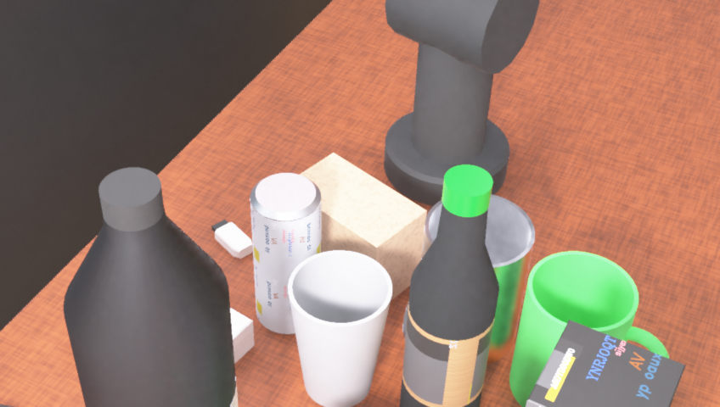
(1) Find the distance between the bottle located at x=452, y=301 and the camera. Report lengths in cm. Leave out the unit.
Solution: 68.4
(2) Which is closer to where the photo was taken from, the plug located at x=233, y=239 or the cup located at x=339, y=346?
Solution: cup
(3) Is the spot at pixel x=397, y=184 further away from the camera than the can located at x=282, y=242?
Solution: Yes.
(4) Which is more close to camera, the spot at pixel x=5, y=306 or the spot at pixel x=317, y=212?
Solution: spot at pixel x=317, y=212
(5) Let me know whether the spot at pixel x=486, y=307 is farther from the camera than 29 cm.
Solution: Yes.
